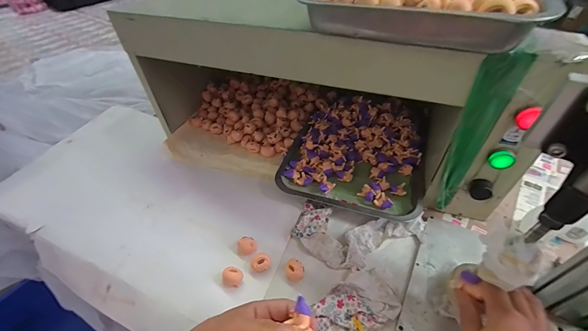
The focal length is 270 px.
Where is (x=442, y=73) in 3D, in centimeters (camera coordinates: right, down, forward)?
(18.2, -11.3, 32.7)

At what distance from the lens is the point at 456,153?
1.242 feet

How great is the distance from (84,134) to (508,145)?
849 millimetres

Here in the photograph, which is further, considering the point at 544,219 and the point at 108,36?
the point at 108,36

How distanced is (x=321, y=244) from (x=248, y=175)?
0.689ft

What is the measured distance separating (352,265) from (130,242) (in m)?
0.370

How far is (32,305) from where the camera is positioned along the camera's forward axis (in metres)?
0.850

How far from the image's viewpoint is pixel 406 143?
1.737 feet

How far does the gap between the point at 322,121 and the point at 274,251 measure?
0.301 metres

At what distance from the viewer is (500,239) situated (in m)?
0.257

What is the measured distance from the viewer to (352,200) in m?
0.481

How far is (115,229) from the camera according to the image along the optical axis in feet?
1.596

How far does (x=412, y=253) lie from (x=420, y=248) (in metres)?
0.015

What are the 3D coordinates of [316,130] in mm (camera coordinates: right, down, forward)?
(48, -76, 576)

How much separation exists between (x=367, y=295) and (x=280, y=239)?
0.156m

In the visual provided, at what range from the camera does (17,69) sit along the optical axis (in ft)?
3.396

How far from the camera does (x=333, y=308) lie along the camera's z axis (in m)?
0.361

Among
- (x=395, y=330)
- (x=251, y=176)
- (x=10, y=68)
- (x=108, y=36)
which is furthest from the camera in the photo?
(x=108, y=36)

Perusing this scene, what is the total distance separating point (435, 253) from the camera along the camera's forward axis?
0.413 meters

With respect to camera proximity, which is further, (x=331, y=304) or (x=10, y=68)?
(x=10, y=68)

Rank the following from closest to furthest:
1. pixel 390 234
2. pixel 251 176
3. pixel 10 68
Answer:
pixel 390 234, pixel 251 176, pixel 10 68

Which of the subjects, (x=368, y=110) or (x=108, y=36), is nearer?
(x=368, y=110)

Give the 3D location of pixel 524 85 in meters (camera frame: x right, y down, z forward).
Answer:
(0.258, -0.089, 0.299)
